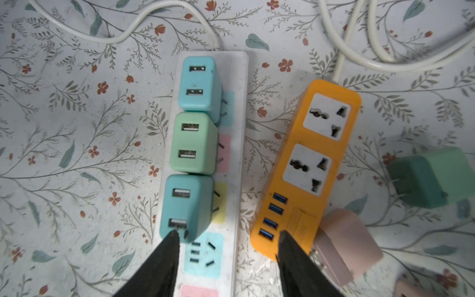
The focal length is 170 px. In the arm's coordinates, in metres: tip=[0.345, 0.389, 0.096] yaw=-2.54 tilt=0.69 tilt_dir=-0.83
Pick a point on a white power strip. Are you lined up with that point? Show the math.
White power strip: at (200, 281)
Spot straight below the gripper: (237, 221)
Error right in the picture ~ -0.032 m
Error up in the picture ~ -0.046 m
Picture right, in the arm's axes = (cos(yaw), sin(yaw)) = (cos(-2.54), sin(-2.54)) = (-0.824, -0.566)
Picture up, in the arm's axes = (-sin(yaw), cos(yaw)) = (0.566, -0.824)
Move = error right * picture right + error up * picture up = -0.032 * (-0.824, -0.566) + (-0.046) * (0.566, -0.824) = (0.000, 0.056) m
New position = tip + move = (0.345, 0.389) + (0.000, 0.056) = (0.345, 0.445) m
Length of the move = sqrt(0.000**2 + 0.056**2) = 0.056 m
Lined up (within 0.02 m)? 0.056 >= 0.02, so no
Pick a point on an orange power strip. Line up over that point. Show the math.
Orange power strip: at (297, 189)
Spot straight below the gripper: (237, 221)
Error right in the picture ~ 0.053 m
Error up in the picture ~ 0.026 m
Picture right, in the arm's axes = (cos(yaw), sin(yaw)) = (cos(-2.54), sin(-2.54)) = (-0.824, -0.566)
Picture up, in the arm's axes = (-sin(yaw), cos(yaw)) = (0.566, -0.824)
Move = error right * picture right + error up * picture up = 0.053 * (-0.824, -0.566) + 0.026 * (0.566, -0.824) = (-0.029, -0.051) m
New position = tip + move = (0.345, 0.389) + (-0.029, -0.051) = (0.316, 0.338) m
Length of the move = sqrt((-0.029)**2 + (-0.051)**2) = 0.059 m
Lined up before moving (within 0.02 m)? 0.059 >= 0.02, so no
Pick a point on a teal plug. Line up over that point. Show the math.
Teal plug: at (187, 211)
Spot straight below the gripper: (237, 221)
Error right in the picture ~ -0.029 m
Error up in the picture ~ 0.013 m
Picture right, in the arm's axes = (cos(yaw), sin(yaw)) = (cos(-2.54), sin(-2.54)) = (-0.824, -0.566)
Picture up, in the arm's axes = (-sin(yaw), cos(yaw)) = (0.566, -0.824)
Move = error right * picture right + error up * picture up = -0.029 * (-0.824, -0.566) + 0.013 * (0.566, -0.824) = (0.031, 0.006) m
New position = tip + move = (0.345, 0.389) + (0.031, 0.006) = (0.376, 0.395) m
Length of the move = sqrt(0.031**2 + 0.006**2) = 0.032 m
Lined up before moving (within 0.02 m)? 0.032 >= 0.02, so no
